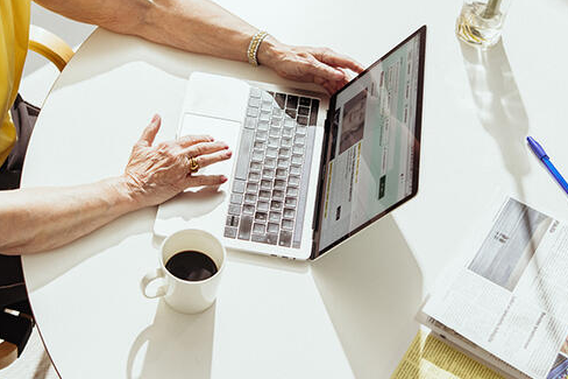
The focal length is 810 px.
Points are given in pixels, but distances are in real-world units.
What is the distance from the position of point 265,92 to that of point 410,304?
47cm

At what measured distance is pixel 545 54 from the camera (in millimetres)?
1531

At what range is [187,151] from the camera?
4.14 feet

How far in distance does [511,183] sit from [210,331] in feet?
1.82

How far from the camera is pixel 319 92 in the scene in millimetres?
1441

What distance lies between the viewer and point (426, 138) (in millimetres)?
1385

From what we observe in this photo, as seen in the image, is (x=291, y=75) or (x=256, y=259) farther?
(x=291, y=75)

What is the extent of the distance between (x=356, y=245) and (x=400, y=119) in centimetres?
21

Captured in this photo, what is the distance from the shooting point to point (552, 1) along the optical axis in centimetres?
163

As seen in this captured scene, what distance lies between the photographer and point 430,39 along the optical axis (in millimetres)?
1539

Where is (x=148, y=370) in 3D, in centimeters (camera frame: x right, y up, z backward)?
(-18, -24, -108)

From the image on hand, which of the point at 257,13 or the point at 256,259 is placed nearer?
the point at 256,259

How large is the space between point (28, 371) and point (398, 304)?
1.08 metres

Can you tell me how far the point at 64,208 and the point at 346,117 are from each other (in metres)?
0.47

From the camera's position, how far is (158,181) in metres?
1.22

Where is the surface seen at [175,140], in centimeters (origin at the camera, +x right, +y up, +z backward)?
(-18, 8, -130)

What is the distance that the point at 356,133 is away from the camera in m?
1.25

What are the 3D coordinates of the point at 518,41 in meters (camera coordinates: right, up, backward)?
(0.45, 0.28, -1.55)

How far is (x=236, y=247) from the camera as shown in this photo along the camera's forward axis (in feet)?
3.95

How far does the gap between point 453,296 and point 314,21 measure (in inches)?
24.8

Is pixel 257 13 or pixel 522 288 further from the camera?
pixel 257 13
